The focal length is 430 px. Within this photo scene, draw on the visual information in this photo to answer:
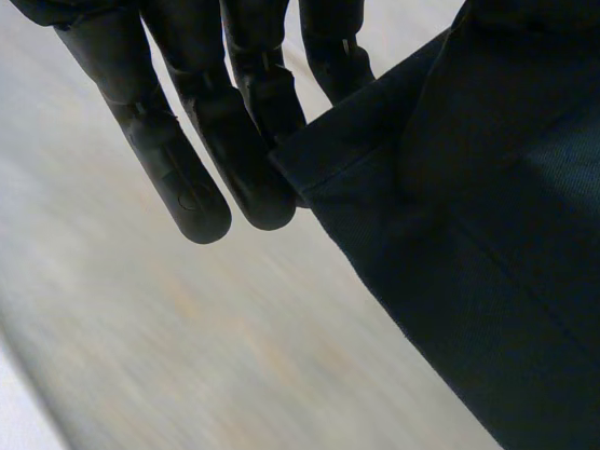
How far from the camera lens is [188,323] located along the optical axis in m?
0.539

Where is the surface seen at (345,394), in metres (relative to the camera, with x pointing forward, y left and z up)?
(0.495, -0.054, -0.201)

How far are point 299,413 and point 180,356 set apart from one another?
16.4 cm

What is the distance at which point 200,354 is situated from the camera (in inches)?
20.83

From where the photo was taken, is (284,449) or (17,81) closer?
(284,449)

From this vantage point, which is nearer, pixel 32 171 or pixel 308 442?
pixel 308 442

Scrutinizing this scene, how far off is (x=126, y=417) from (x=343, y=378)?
0.274 meters

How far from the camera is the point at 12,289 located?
1.865ft

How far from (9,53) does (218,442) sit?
620 mm

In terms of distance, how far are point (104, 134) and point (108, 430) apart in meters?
0.390

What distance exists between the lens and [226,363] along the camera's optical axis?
52.3 cm

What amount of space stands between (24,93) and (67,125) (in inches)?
3.33

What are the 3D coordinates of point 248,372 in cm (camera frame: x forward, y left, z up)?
(51.7, 6.3, -18.1)

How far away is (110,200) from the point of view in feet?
1.904

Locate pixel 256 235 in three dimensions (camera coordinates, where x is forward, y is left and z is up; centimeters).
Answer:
(55.2, 5.6, -1.4)

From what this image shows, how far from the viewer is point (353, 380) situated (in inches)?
19.57

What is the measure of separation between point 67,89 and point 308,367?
20.23 inches

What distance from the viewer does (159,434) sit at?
0.515 meters

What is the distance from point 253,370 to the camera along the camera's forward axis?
516mm

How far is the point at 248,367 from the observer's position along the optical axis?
20.40 inches

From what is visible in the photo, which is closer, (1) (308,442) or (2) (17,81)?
(1) (308,442)
